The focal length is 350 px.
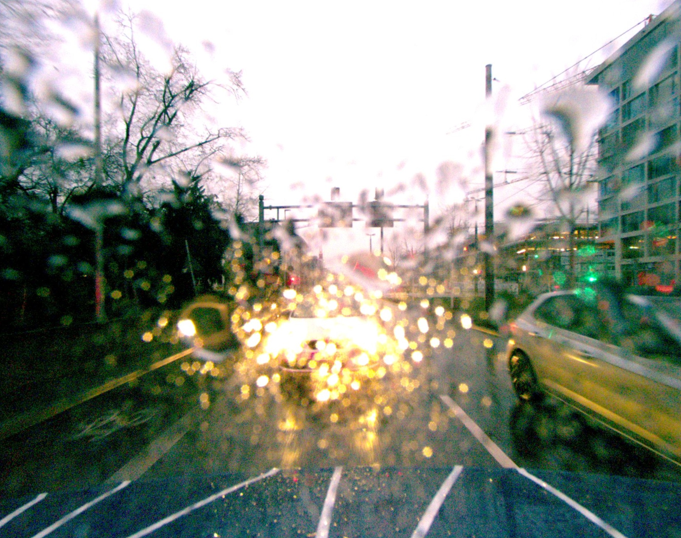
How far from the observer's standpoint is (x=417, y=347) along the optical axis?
918 centimetres

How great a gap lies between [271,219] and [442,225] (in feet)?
42.2

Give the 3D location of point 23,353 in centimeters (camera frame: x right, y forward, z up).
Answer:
(-462, 511, -122)

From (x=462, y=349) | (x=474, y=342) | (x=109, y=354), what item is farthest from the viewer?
(x=474, y=342)

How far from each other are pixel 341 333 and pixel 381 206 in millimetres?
19501

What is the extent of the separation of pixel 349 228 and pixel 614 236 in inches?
1882

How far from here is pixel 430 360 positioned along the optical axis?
302 inches

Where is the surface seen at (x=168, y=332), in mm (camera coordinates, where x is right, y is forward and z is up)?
(-4584, 9410, -1705)

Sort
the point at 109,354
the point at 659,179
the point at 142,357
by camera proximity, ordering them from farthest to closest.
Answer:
the point at 659,179
the point at 142,357
the point at 109,354

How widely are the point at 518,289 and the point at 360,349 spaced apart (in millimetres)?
68663

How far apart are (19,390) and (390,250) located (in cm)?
3561

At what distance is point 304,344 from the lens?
5.60m

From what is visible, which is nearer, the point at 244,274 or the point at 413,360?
the point at 413,360

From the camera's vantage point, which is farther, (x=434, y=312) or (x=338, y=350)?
(x=434, y=312)

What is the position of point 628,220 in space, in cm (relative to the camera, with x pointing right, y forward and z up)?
(4000, 4950, 661)

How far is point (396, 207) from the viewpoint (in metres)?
23.9

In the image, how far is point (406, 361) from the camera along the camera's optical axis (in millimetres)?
7623

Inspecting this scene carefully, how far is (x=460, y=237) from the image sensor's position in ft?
61.2

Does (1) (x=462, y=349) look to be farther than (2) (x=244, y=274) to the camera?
No

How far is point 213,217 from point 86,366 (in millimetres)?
23960

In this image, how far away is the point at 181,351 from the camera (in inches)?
345

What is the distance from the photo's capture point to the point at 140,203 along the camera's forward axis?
17.1 metres

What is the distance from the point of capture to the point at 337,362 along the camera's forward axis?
575cm
